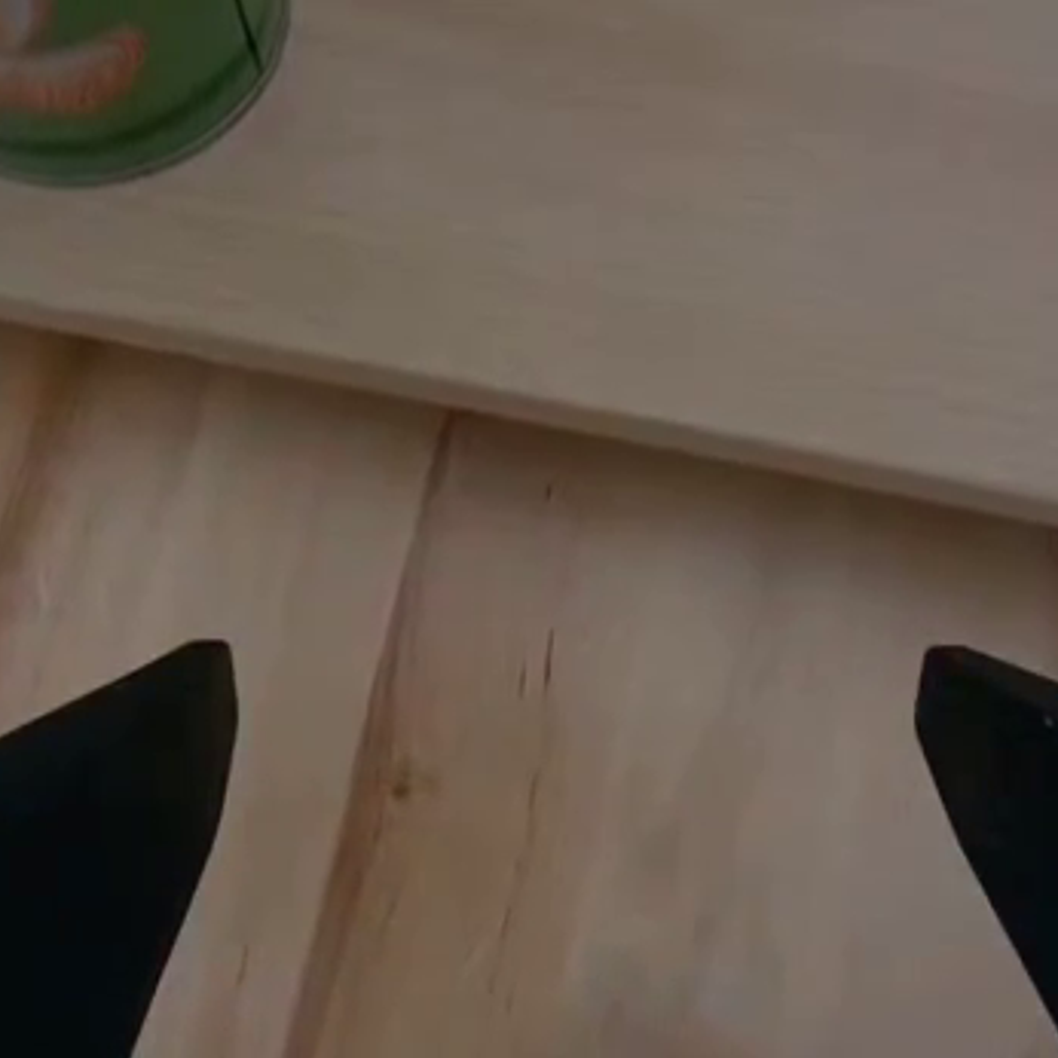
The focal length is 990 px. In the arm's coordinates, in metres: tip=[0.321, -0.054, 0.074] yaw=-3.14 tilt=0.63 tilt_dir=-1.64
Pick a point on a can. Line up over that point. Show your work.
Can: pixel (81, 71)
Going straight down, the gripper lands at: (537, 747)
Offset right in the image ≈ -0.071 m
Offset up in the image ≈ 0.091 m
Image right, in the arm's axes = (cos(yaw), sin(yaw)) = (cos(-3.14), sin(-3.14)) = (-1.000, -0.002)
Image up, in the arm's axes = (-sin(yaw), cos(yaw)) = (0.002, -1.000)
Move = offset right × image right + offset up × image up = -0.071 × (-1.000, -0.002) + 0.091 × (0.002, -1.000) = (0.071, -0.091) m
Target = tip + move = (0.321, -0.054) + (0.071, -0.091) = (0.392, -0.145) m
Distance to move = √(0.071² + (-0.091)²) = 0.115 m
Lined up to begin with (within 0.02 m)? 0.115 ≥ 0.02, so no
